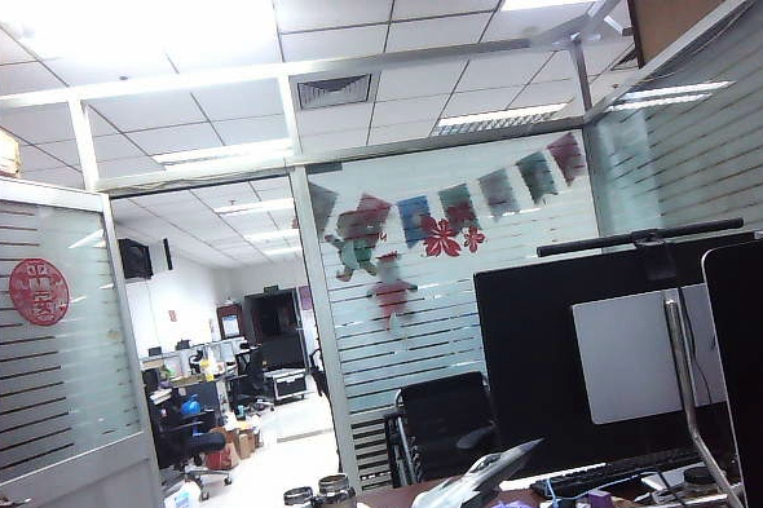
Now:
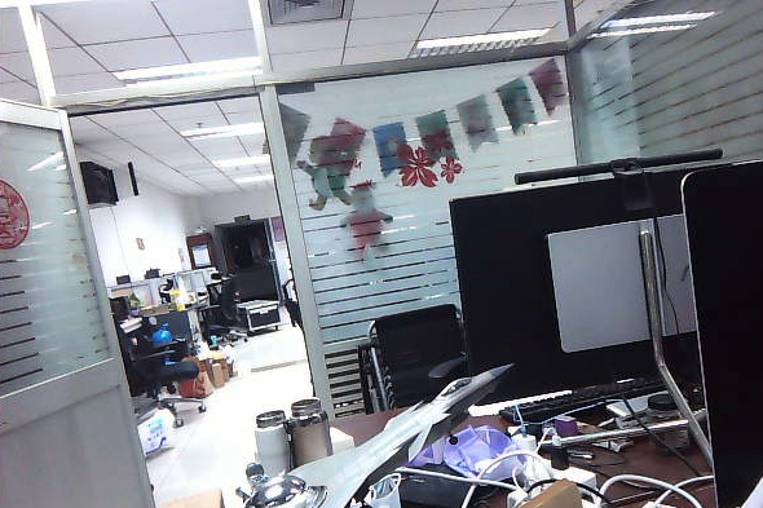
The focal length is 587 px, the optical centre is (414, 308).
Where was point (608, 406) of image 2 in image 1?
[643, 479]
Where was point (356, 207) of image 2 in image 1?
[381, 277]
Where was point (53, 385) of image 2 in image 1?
[84, 460]
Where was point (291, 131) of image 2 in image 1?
[320, 207]
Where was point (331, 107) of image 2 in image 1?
[358, 184]
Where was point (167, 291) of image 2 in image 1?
[197, 362]
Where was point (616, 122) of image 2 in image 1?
[635, 190]
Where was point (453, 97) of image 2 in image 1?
[474, 171]
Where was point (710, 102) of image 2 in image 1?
[729, 170]
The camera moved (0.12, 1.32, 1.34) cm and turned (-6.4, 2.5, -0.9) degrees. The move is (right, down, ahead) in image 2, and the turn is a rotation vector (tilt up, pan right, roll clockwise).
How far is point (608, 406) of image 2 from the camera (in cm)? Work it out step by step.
Same point in image 1: (643, 479)
Lens distortion: small
With the camera's turn undone = (643, 479) rotated by (6.4, -2.5, 0.9) degrees = (606, 411)
Shift in y = 411 - 406 = 5 px, too small to triangulate
Depth ≈ 129.9 cm
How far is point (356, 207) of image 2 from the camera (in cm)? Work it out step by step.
Same point in image 1: (381, 277)
Lens distortion: small
With the camera's turn undone = (381, 277) rotated by (6.4, -2.5, 0.9) degrees = (356, 210)
Shift in y = 210 - 207 = 3 px, too small to triangulate
Depth ≈ 275.5 cm
